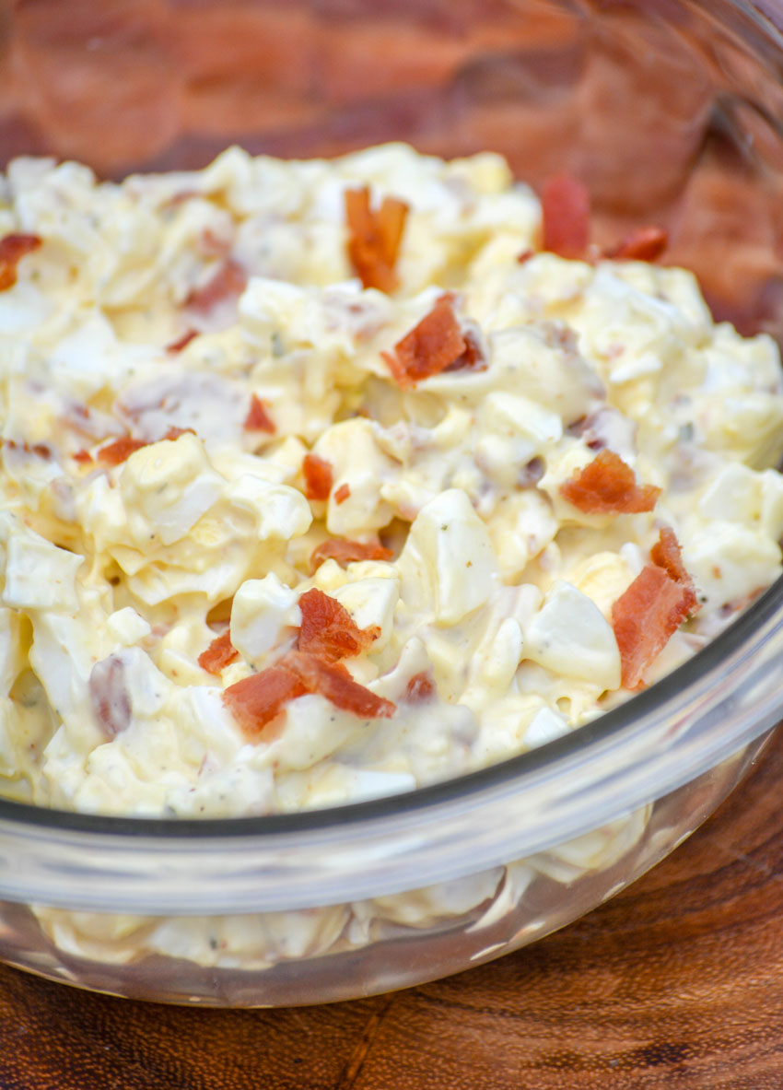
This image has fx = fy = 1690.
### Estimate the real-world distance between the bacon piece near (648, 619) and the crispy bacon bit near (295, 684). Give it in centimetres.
approx. 6.0 centimetres

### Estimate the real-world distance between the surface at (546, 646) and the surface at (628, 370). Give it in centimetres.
approx. 5.8 centimetres

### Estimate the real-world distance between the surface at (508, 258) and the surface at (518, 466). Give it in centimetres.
approx. 6.1 centimetres

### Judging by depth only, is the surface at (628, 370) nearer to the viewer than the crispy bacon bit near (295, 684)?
no

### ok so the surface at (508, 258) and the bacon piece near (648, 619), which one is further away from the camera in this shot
the surface at (508, 258)

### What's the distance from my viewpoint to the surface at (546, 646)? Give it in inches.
approx. 10.8 inches

